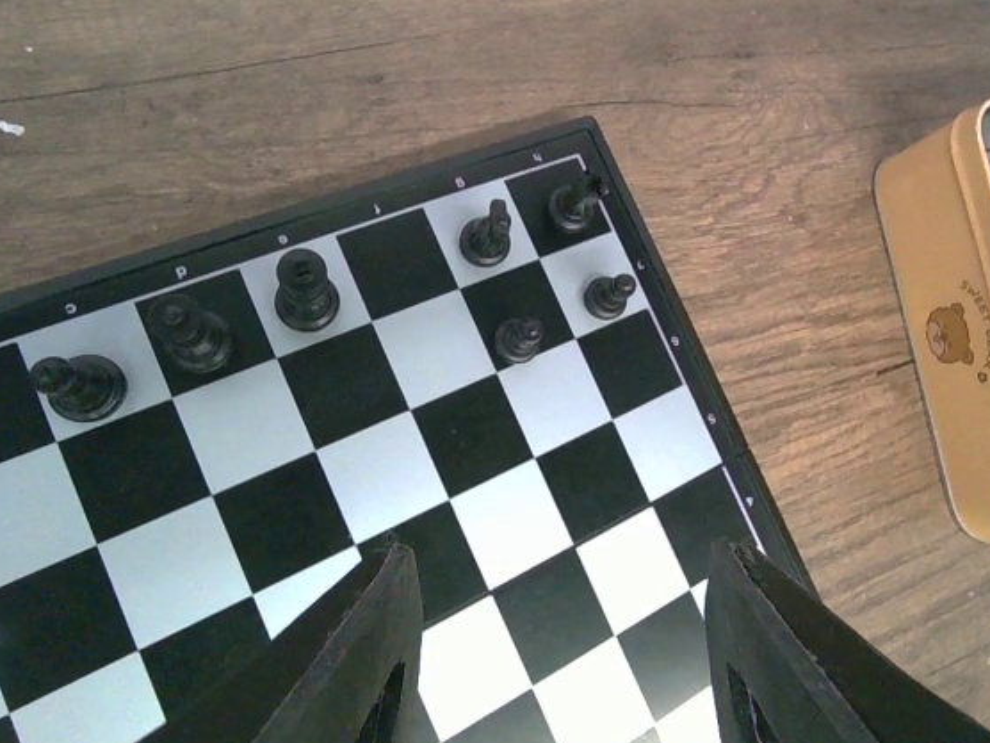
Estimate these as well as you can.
### aim check on the small black pawn at x=608, y=293, tolerance 1 cm
No

### Project the fingertip-to-small black pawn at x=608, y=293 vector onto the approach axis: how long is it, in cm?
15.8

### What's the depth of the board at x=559, y=489 in this frame, in cm?
23.7

